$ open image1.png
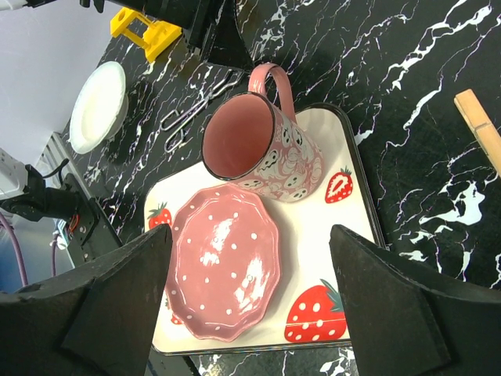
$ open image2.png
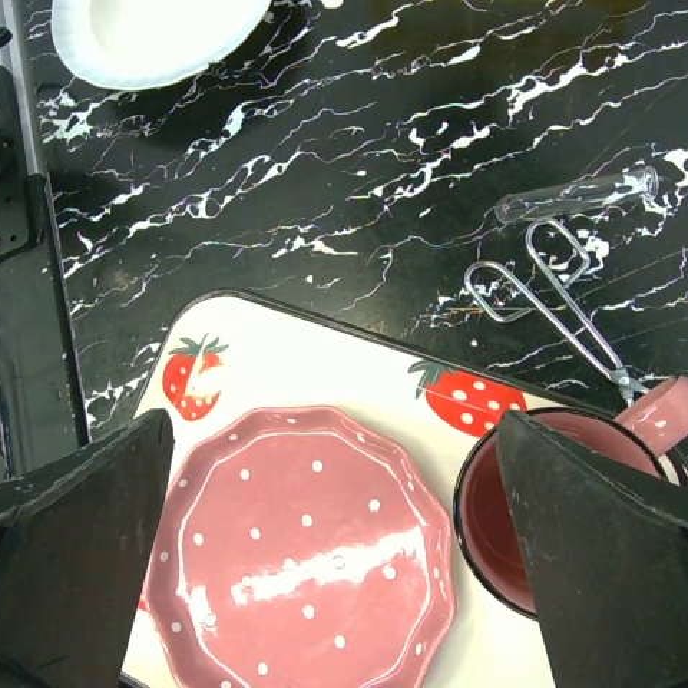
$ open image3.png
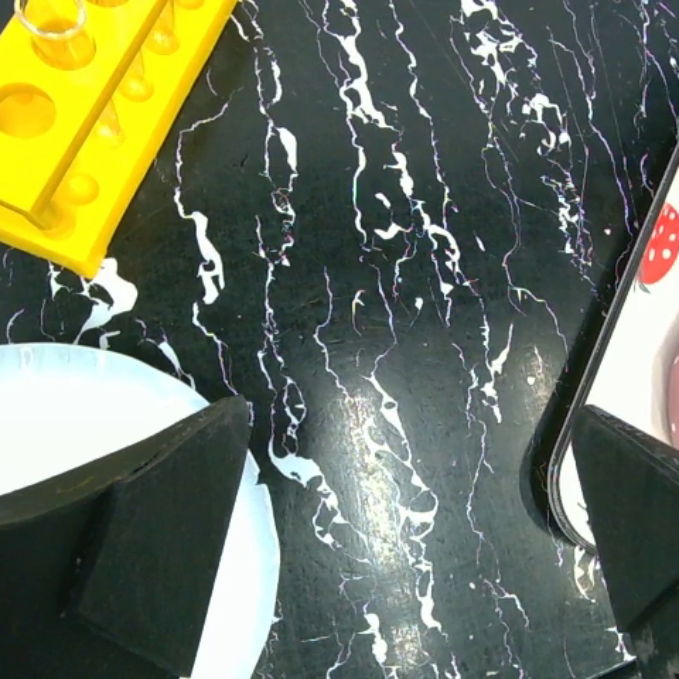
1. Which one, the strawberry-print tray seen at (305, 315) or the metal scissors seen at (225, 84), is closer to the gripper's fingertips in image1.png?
the strawberry-print tray
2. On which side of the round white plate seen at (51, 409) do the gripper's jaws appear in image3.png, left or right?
right
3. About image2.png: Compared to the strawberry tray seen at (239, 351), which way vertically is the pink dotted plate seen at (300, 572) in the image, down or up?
down
